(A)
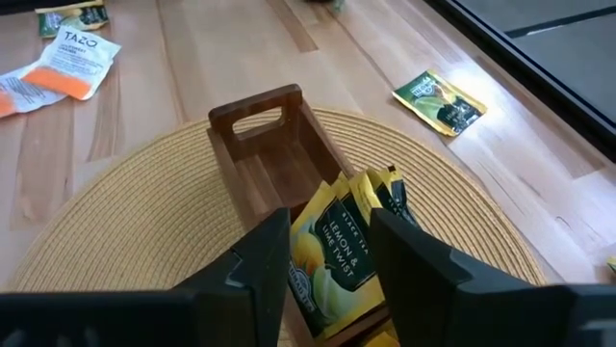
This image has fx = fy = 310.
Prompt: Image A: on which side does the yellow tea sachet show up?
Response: right

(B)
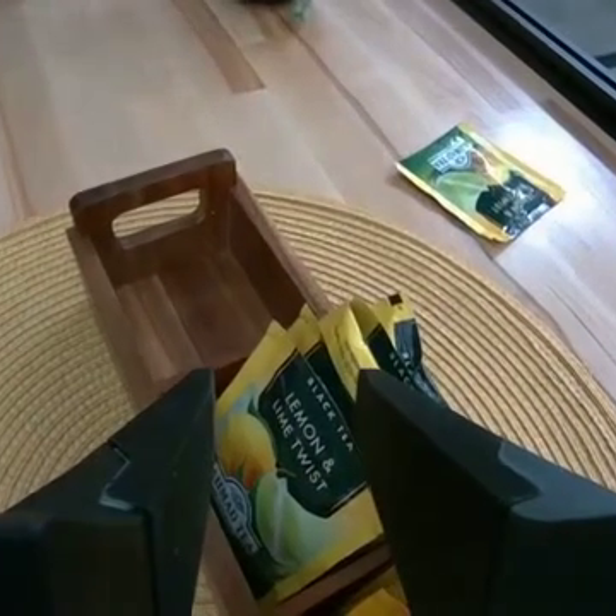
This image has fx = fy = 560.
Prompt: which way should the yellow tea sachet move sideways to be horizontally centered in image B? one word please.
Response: left

